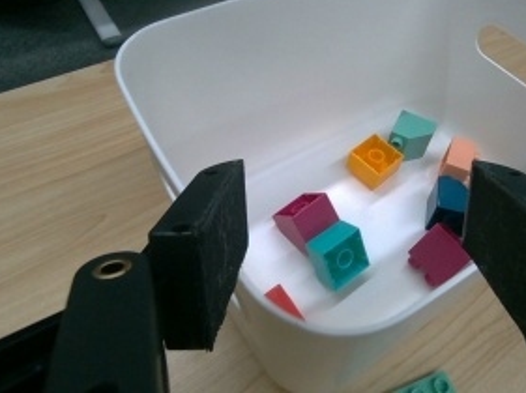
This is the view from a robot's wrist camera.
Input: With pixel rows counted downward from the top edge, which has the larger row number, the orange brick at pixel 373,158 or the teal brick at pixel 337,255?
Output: The teal brick.
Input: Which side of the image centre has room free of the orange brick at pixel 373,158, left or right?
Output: Left.
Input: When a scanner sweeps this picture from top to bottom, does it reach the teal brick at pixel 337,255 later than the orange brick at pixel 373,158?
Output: Yes.
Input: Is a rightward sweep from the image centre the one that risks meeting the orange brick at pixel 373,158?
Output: Yes.
